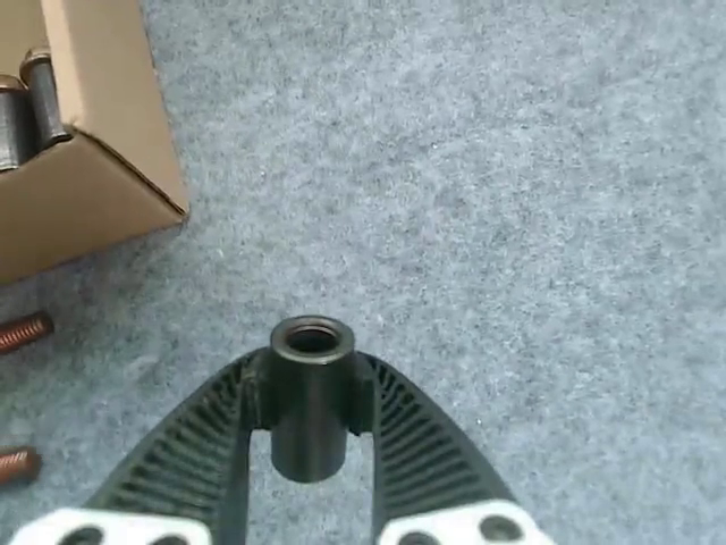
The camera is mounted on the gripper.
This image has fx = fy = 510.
The depth of point (617, 174) is 16.9 cm.
In camera coordinates, point (87, 161) has a depth of 13.4 cm.
Along the camera's viewing axis, point (702, 315) is 15.6 cm out.
The straight-line distance between point (617, 164) and point (702, 315) is 5.4 cm.
Point (667, 225) appears at a camera distance of 16.4 cm.
Seen from the camera, point (541, 123) lies at a depth of 17.6 cm.
The distance from the camera to point (617, 164) is 17.0 cm.
Looking through the camera, point (101, 207) is about 15.6 cm away.
